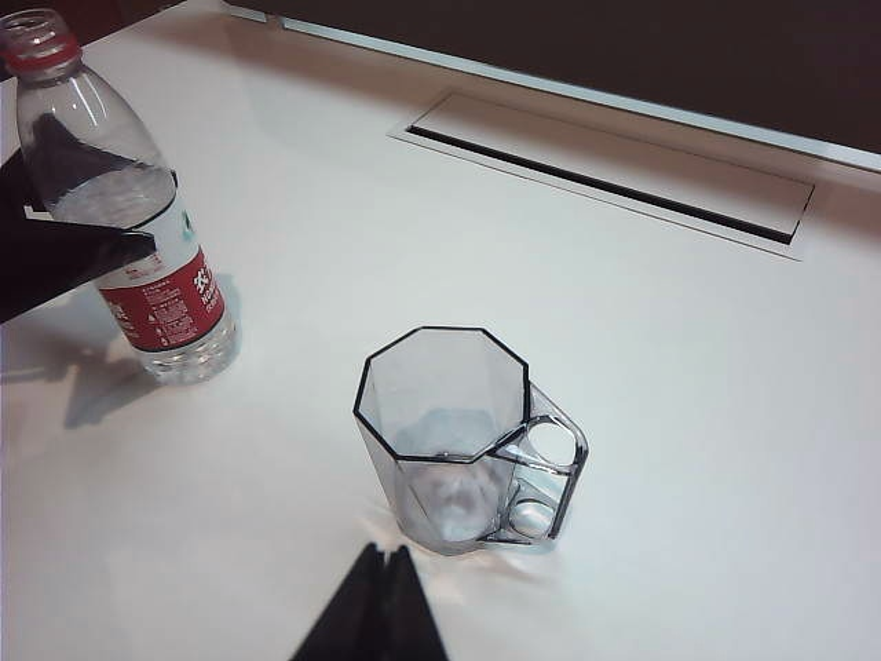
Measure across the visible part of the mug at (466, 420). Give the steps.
Physical size ~ 12.5 cm
Endpoints: (428, 326), (516, 543)
Size in the image = sqrt((516 - 428)**2 + (543 - 326)**2) = 234 px
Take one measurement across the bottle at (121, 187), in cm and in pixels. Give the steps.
Physical size ~ 5.6 cm
Endpoints: (67, 221), (163, 162)
Size in the image = sqrt((163 - 67)**2 + (221 - 162)**2) = 113 px
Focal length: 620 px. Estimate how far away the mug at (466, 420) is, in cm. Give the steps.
Depth = focal length * physical size / size in the image = 620 * 12.5 / 234 = 33.1 cm
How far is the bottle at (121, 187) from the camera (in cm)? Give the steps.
Depth = focal length * physical size / size in the image = 620 * 5.6 / 113 = 30.7 cm
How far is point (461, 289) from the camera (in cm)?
47.6
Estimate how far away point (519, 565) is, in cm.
32.5
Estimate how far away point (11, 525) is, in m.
0.351
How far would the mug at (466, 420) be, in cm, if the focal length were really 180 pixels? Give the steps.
Depth = focal length * physical size / size in the image = 180 * 12.5 / 234 = 9.6 cm
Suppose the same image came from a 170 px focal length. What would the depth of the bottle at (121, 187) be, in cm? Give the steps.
Depth = focal length * physical size / size in the image = 170 * 5.6 / 113 = 8.4 cm
